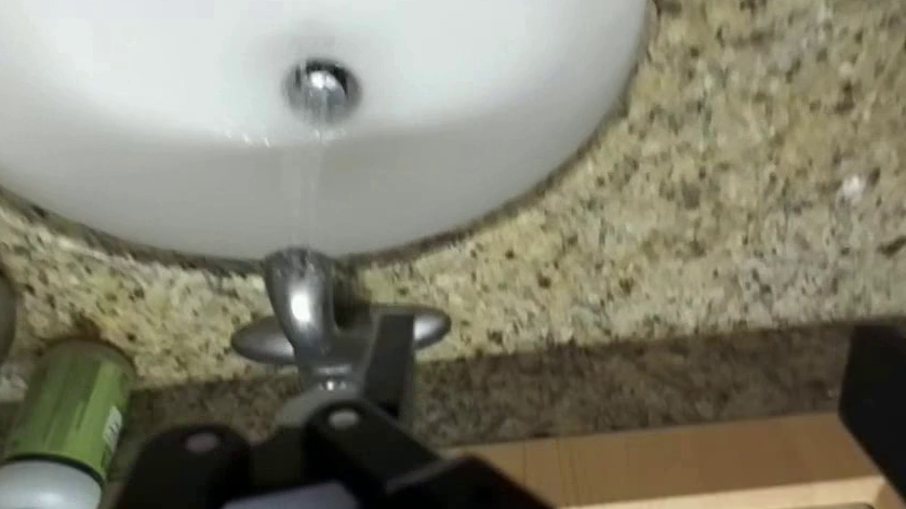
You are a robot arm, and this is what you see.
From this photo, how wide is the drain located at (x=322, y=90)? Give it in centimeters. 3.8 cm
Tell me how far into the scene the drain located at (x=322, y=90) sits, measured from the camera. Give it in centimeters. 44.1 cm
